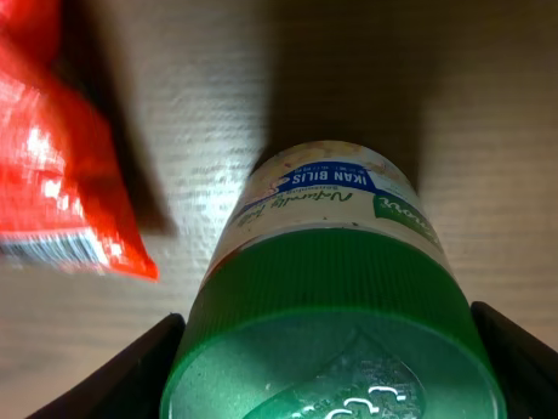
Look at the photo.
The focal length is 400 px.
Q: If this photo were mirrored by mistake, on which side of the green-lidded jar would the barcode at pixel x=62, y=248 appear, left or right?
A: Right.
Q: Which image direction, right or left, takes a centred tool away from the barcode?
A: Right.
Q: Pulled directly away from the camera, would the barcode lead the way ahead of the green-lidded jar?
A: Yes.
Q: Suppose someone stood far beyond both objects, looking straight back toward the camera. Which would be nearer to them, the green-lidded jar or the barcode?
A: The barcode.
